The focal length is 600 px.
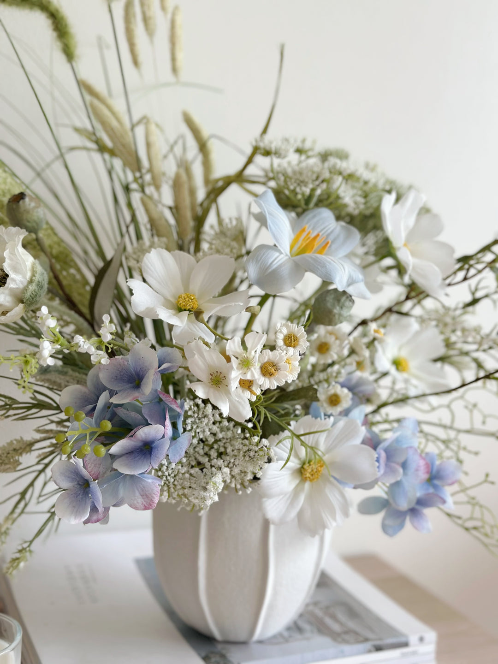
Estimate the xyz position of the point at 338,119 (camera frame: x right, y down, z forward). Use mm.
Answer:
(136, -322, 912)

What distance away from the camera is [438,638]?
77 cm

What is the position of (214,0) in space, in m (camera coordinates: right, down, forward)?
(-0.05, -0.45, 0.81)

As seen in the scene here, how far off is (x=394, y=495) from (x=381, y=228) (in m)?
0.31

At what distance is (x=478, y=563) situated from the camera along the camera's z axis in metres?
1.12

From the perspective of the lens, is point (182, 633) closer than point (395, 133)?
Yes

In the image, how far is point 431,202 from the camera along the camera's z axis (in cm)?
98

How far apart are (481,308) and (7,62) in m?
0.81

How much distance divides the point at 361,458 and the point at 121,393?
0.21m

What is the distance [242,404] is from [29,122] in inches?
20.6

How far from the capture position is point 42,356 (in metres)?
0.40

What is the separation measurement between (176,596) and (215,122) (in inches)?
24.2

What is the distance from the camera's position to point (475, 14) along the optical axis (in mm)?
923

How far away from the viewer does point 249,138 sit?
34.3 inches

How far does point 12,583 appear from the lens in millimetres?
747

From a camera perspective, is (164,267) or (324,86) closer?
(164,267)

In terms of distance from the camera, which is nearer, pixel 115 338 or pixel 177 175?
pixel 115 338

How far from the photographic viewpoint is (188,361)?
454mm

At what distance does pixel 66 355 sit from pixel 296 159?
475 millimetres

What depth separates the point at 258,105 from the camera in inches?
34.1

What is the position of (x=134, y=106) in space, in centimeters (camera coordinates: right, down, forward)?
(-15, -30, 81)

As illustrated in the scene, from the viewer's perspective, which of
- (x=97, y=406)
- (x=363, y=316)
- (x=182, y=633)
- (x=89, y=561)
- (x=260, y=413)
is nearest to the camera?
(x=97, y=406)

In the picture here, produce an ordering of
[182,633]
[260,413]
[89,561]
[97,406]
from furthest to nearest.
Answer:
[89,561] > [182,633] > [260,413] > [97,406]
